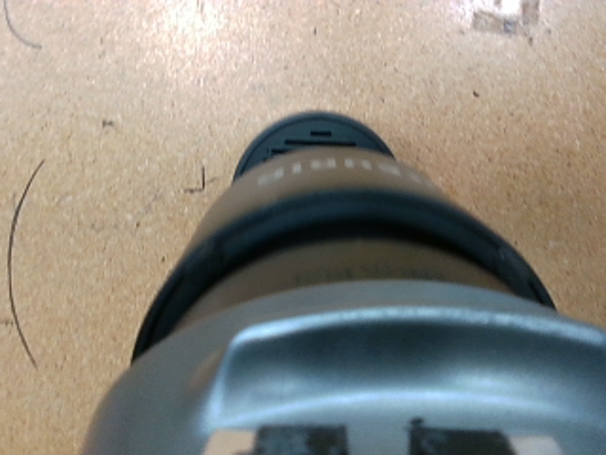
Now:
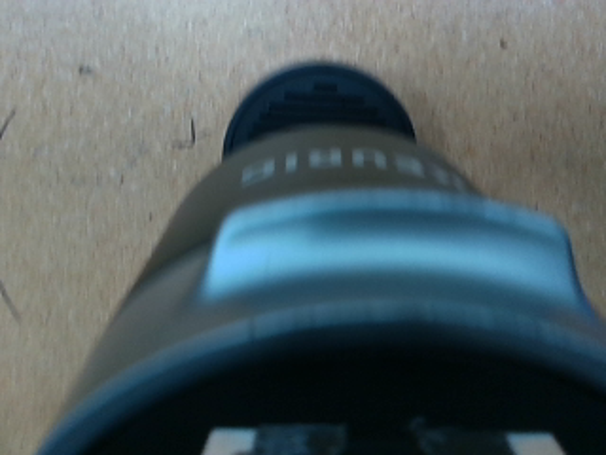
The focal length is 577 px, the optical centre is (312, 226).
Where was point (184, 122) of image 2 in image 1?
[195, 168]
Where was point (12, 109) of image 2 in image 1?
[41, 158]
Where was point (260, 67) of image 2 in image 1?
[263, 117]
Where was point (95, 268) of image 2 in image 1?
[109, 308]
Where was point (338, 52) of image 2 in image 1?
[331, 102]
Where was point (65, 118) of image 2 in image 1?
[88, 167]
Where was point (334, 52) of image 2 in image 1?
[328, 102]
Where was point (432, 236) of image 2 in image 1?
moved
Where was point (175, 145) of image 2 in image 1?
[186, 189]
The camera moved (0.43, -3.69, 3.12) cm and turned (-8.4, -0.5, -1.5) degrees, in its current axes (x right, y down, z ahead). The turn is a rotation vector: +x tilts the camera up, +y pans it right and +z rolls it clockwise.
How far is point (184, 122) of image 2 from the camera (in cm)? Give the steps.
Match in image 1: (195, 168)
Lens distortion: small
With the camera's turn undone = (195, 168) rotated by (8.4, 0.5, 1.5) degrees = (200, 78)
Shift in y = 78 - 122 = -44 px
Pixels from centre = 78 - 226 = -148 px
Depth = (focal length · move down - pixels from centre · move ahead) / shift = (577 · (-3.69) - (-148) · 3.12) / (-44) = (-2129.13 - (-461.76)) / (-44) = -1667.37 / (-44) = 37.9 cm
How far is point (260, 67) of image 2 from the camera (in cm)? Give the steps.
Match in image 1: (263, 117)
Lens distortion: small
With the camera's turn undone = (263, 117) rotated by (8.4, 0.5, 1.5) degrees = (270, 25)
Shift in y = 25 - 67 = -42 px
Pixels from centre = 25 - 226 = -201 px
Depth = (focal length · move down - pixels from centre · move ahead) / shift = (577 · (-3.69) - (-201) · 3.12) / (-42) = (-2129.13 - (-627.12)) / (-42) = -1502.01 / (-42) = 35.8 cm
